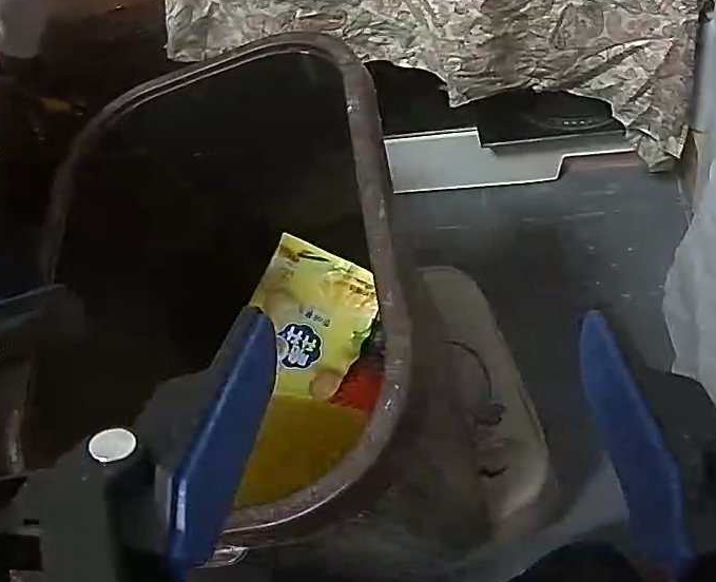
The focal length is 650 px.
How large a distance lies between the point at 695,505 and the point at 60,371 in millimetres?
335

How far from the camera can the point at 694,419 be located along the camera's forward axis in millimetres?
83

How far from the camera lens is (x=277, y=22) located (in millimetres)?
649

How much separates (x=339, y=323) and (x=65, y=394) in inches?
9.20

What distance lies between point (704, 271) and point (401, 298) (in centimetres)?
28.6

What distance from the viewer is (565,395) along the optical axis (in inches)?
30.00

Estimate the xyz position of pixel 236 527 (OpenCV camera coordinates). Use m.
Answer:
(-0.046, 0.090, 0.231)

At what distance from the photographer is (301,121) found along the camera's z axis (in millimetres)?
428

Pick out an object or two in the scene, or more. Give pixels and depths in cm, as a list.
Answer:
- bin [381, 190]: 29.3 cm

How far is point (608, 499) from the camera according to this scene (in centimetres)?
68.0

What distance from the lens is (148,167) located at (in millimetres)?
439

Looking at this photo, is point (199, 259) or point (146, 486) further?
point (199, 259)

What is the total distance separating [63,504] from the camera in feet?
0.23

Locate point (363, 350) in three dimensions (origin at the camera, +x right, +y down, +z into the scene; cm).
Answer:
(0.4, 4.7, 50.5)

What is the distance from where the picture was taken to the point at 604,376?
102 mm

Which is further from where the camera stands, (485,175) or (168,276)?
(485,175)

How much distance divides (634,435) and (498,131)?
0.81 meters

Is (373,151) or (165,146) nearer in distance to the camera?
(373,151)
